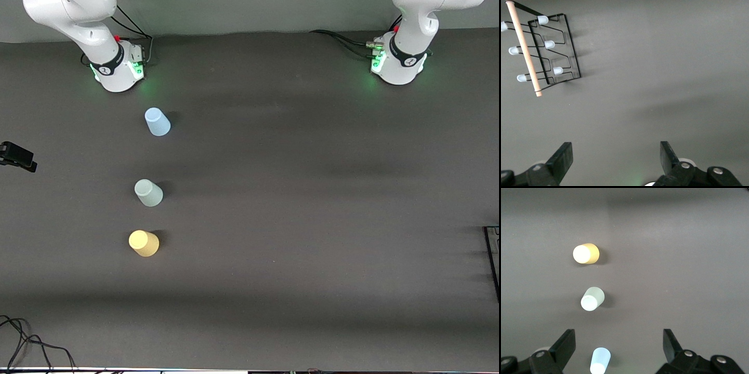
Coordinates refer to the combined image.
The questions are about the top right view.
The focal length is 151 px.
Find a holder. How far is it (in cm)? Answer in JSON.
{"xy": [549, 44], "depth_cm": 40.2}
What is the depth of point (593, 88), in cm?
58.4
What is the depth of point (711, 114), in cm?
60.4
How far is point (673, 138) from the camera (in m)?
0.629
